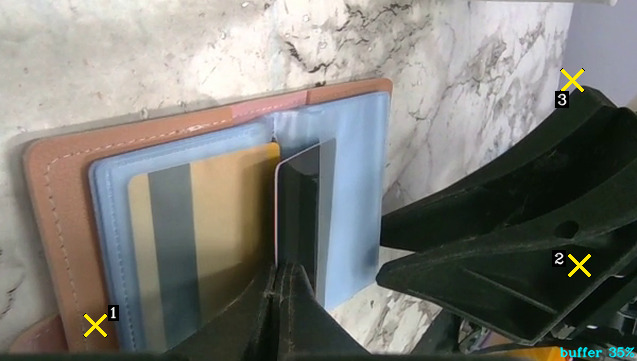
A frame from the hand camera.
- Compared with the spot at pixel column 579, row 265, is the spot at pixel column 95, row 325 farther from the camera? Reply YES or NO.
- NO.
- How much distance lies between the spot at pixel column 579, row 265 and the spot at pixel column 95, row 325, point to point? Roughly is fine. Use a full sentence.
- The segment joining the spot at pixel column 579, row 265 and the spot at pixel column 95, row 325 has a length of 19 cm.
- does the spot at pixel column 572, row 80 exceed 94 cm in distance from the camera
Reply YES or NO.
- NO.
